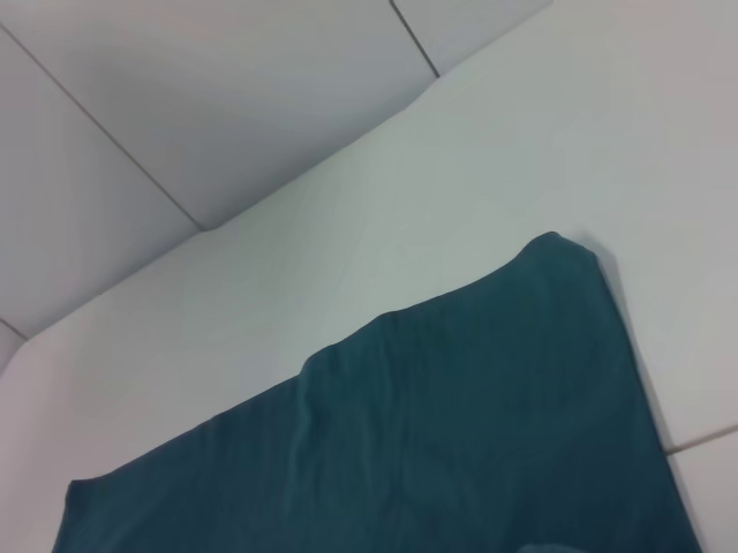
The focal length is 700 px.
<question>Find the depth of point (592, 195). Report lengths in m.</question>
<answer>0.508</answer>
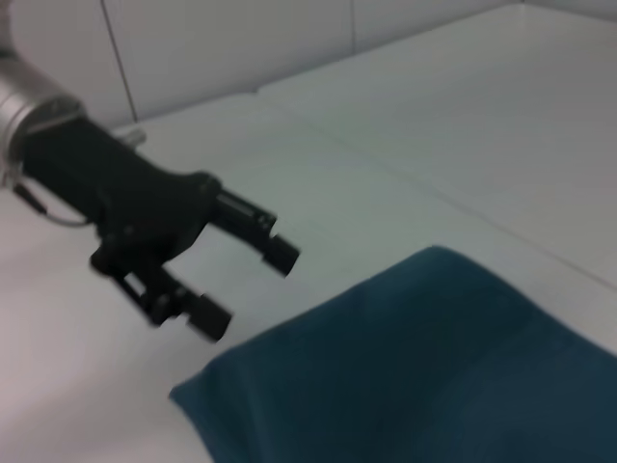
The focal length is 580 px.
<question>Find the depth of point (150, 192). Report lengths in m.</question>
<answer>0.339</answer>
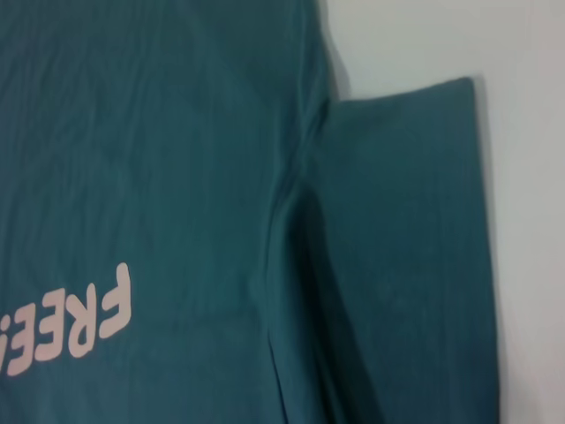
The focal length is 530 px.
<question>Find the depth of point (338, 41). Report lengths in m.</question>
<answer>0.316</answer>
